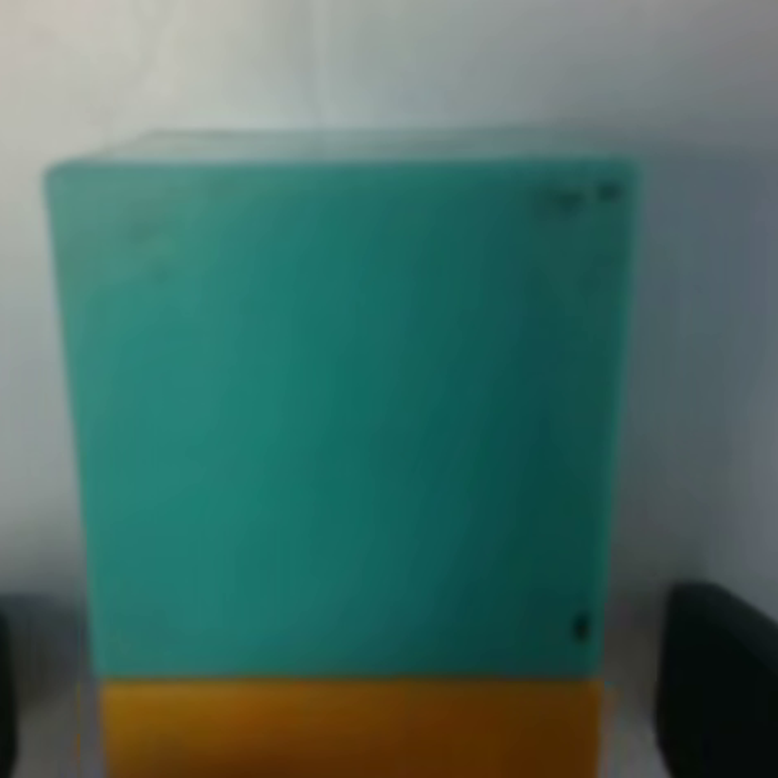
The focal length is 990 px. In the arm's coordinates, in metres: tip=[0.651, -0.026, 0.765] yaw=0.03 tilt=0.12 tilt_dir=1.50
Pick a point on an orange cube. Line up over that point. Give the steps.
Orange cube: pixel (346, 734)
Where the gripper would land: (313, 642)
Gap right in the image ~ 0.001 m
Gap up in the image ~ 0.007 m, after correcting for the viewing angle (in raw pixels, the point is below the landing spot)
Image right, in the arm's axes = (cos(yaw), sin(yaw)) = (cos(0.03), sin(0.03)) = (1.000, 0.030)
Image up, in the arm's axes = (-sin(yaw), cos(yaw)) = (-0.030, 1.000)
Move = gap right * image right + gap up * image up = 0.001 * (1.000, 0.030) + 0.007 * (-0.030, 1.000) = (0.001, 0.007) m
Target = tip + move = (0.651, -0.026) + (0.001, 0.007) = (0.652, -0.019) m
Length of the move = sqrt(0.001**2 + 0.007**2) = 0.007 m
Lined up to begin with (within 0.02 m)? 0.007 < 0.02, so yes
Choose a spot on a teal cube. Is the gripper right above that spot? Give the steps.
Teal cube: pixel (339, 411)
Where the gripper would land: (313, 642)
Gap right in the image ~ -0.001 m
Gap up in the image ~ 0.037 m
Image right, in the arm's axes = (cos(yaw), sin(yaw)) = (cos(0.03), sin(0.03)) = (1.000, 0.030)
Image up, in the arm's axes = (-sin(yaw), cos(yaw)) = (-0.030, 1.000)
Move = gap right * image right + gap up * image up = -0.001 * (1.000, 0.030) + 0.037 * (-0.030, 1.000) = (-0.002, 0.037) m
Target = tip + move = (0.651, -0.026) + (-0.002, 0.037) = (0.649, 0.011) m
Length of the move = sqrt((-0.002)**2 + 0.037**2) = 0.037 m
Lined up (within 0.02 m)? 0.037 >= 0.02, so no
